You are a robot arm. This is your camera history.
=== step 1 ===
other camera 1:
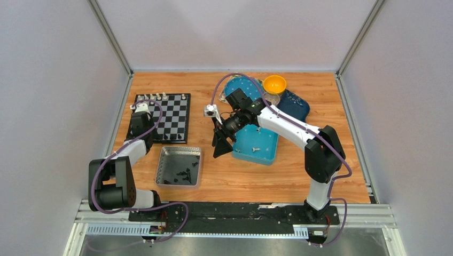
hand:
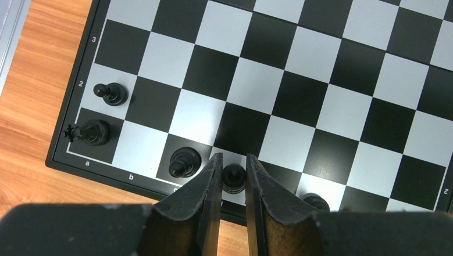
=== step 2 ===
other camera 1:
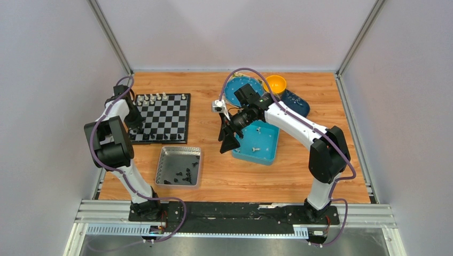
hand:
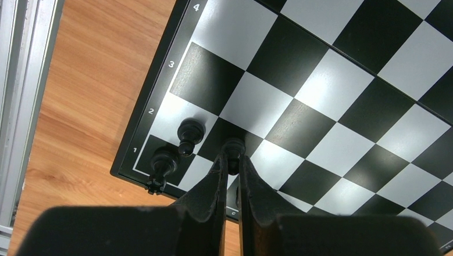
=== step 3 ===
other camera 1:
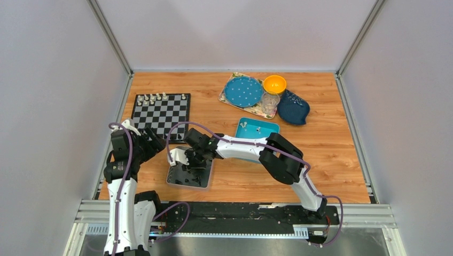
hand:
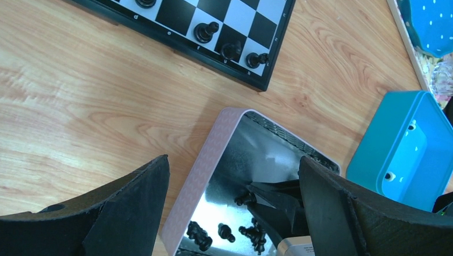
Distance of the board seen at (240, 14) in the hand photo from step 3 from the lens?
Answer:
10.7 inches
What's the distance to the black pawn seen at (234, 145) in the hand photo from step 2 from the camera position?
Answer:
6.1 inches
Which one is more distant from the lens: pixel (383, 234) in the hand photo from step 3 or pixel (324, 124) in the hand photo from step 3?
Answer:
Pixel (324, 124) in the hand photo from step 3
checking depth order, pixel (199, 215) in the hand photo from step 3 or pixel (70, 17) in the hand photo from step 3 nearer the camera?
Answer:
Pixel (70, 17) in the hand photo from step 3
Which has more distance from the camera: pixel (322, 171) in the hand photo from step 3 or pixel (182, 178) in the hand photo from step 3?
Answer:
Pixel (182, 178) in the hand photo from step 3
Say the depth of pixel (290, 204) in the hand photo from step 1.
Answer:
3.0 inches
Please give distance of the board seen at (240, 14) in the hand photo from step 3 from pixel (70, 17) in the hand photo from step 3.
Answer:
6.4 inches
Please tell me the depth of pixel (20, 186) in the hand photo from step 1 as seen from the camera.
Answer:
7.6 inches
